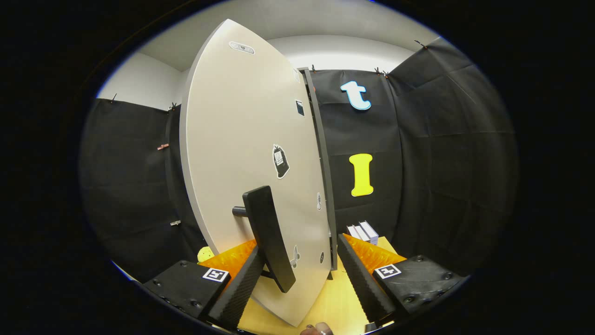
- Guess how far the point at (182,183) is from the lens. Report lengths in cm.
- Approx. 81.8 cm.
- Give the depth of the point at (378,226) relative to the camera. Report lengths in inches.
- Approx. 35.1 in.
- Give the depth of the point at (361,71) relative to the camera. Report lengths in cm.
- Approx. 77.7 cm.
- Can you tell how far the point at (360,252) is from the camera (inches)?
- Approx. 3.9 in.
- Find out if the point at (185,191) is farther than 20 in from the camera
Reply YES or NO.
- YES.
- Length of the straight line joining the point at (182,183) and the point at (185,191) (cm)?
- Approx. 7.0 cm.
